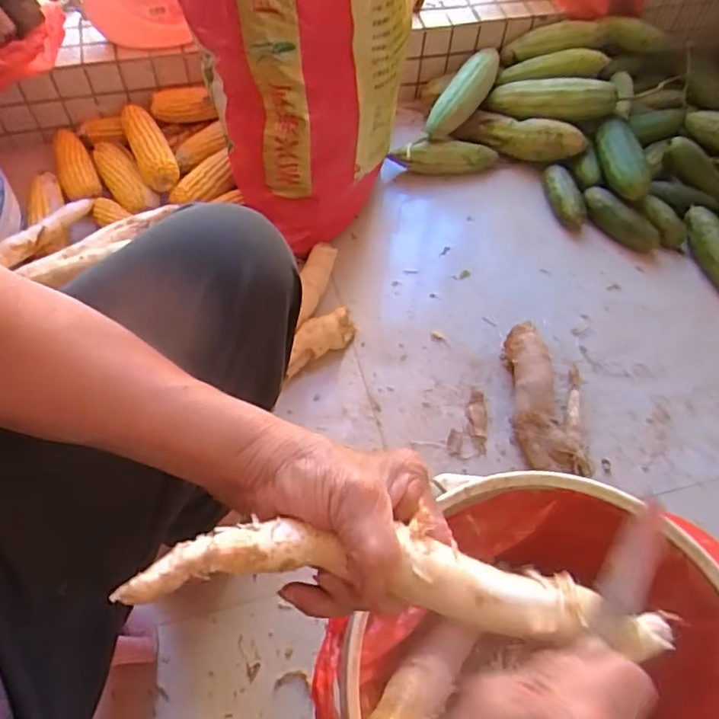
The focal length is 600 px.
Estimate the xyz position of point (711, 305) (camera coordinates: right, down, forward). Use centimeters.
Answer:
(55.1, -8.5, 93.6)

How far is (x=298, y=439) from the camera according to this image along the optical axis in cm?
30.9

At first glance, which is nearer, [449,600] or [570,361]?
[449,600]

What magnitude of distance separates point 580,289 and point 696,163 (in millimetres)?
346

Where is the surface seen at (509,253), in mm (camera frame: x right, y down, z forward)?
(239, -169, 950)

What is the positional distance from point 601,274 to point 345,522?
2.615 ft

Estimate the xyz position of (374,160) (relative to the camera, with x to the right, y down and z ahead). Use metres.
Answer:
(0.022, -0.289, 0.868)

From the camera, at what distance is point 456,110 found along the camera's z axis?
1038 mm

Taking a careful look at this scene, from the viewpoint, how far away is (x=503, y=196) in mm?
1021

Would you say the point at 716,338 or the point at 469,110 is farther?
the point at 469,110

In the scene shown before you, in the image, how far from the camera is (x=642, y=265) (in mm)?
961

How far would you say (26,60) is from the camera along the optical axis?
32.40 inches

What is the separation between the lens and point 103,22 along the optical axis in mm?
909

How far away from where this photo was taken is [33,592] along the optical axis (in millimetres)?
336

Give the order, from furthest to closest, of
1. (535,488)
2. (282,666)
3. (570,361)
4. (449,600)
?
(570,361)
(282,666)
(535,488)
(449,600)

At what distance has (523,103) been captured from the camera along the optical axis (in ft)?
3.505

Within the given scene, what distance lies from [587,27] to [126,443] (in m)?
1.163

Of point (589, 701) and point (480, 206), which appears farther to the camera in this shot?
point (480, 206)

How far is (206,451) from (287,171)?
0.591m

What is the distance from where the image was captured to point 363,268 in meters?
0.920

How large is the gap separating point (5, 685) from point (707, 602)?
43.8 cm

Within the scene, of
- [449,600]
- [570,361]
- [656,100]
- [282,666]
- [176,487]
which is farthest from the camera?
[656,100]

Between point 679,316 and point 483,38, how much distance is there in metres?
0.624
